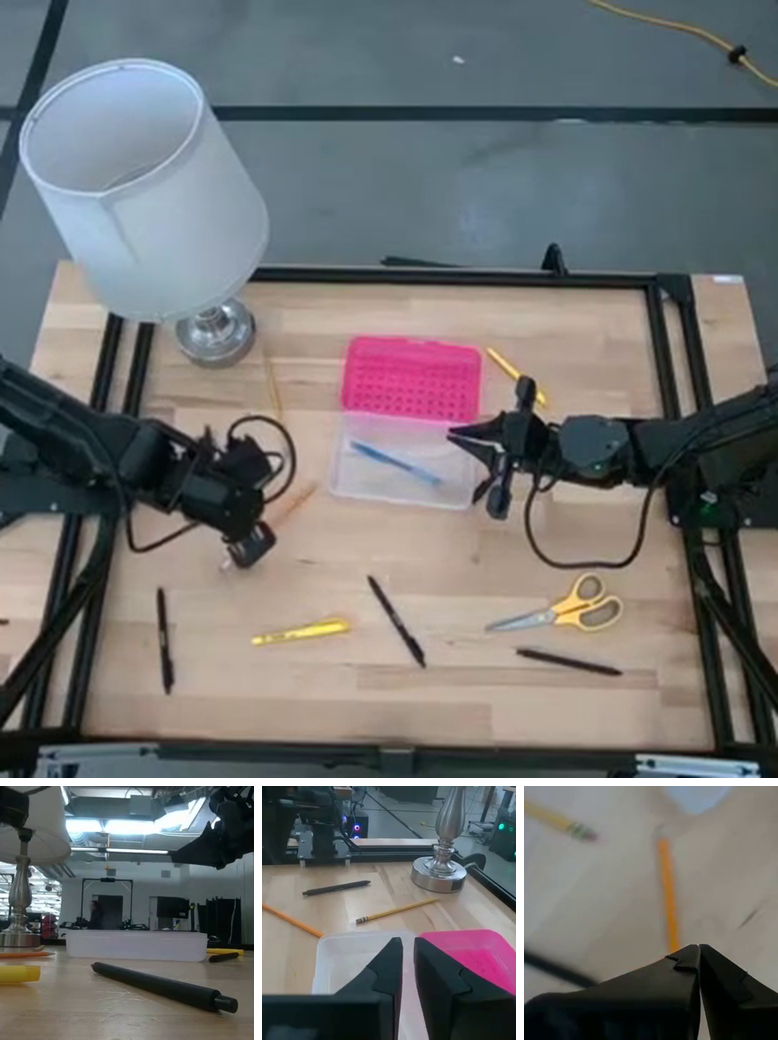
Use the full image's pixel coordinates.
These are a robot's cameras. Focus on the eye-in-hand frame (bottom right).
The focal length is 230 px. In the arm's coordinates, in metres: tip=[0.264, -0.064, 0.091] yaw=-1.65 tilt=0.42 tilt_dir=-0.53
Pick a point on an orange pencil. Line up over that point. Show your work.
Orange pencil: pixel (668, 892)
Spot straight below the gripper: (660, 939)
Gap right in the image ≈ 0.007 m
Gap up in the image ≈ 0.042 m
Image right, in the arm's axes = (cos(yaw), sin(yaw)) = (cos(-1.65), sin(-1.65)) = (-0.079, -0.997)
Image up, in the arm's axes = (-sin(yaw), cos(yaw)) = (0.997, -0.079)
Move = gap right * image right + gap up * image up = 0.007 * (-0.079, -0.997) + 0.042 * (0.997, -0.079) = (0.041, -0.010) m
Target = tip + move = (0.264, -0.064) + (0.041, -0.010) = (0.305, -0.074) m
Distance to move = sqrt(0.041^2 + (-0.010)^2) = 0.042 m
Lined up before moving (within 0.02 m)? 0.042 >= 0.02, so no
